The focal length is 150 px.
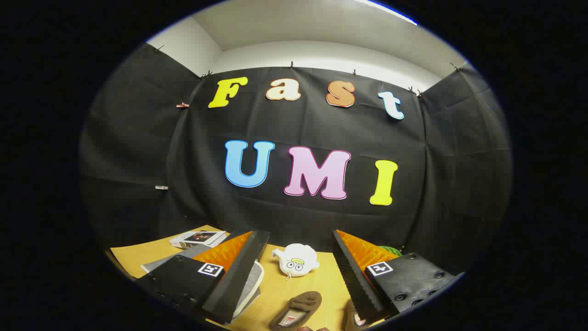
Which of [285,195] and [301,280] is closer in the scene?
[301,280]

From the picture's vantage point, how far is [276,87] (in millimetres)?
860

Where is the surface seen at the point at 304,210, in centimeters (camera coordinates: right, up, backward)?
(3.2, -24.8, -80.1)

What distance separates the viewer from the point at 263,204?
2.667 ft

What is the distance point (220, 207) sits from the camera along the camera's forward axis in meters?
0.802

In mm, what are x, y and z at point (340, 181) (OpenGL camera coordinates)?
(232, -63, -810)

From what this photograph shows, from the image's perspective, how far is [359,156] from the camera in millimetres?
819

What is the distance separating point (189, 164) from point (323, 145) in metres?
0.880

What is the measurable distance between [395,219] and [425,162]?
521 millimetres

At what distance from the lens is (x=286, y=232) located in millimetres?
792

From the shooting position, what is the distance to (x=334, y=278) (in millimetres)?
425

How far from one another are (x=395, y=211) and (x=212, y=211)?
3.807ft

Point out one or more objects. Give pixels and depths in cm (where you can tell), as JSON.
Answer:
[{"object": "flat booklet", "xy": [197, 237], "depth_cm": 49.2}, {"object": "brown shoe", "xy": [296, 309]}, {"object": "white plush toy", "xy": [296, 261], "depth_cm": 44.5}]

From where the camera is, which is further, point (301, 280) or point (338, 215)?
point (338, 215)

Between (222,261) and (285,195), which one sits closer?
(222,261)

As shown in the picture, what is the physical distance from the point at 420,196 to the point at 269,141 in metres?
1.092

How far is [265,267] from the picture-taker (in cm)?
47.9

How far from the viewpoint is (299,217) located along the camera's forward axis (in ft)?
2.620
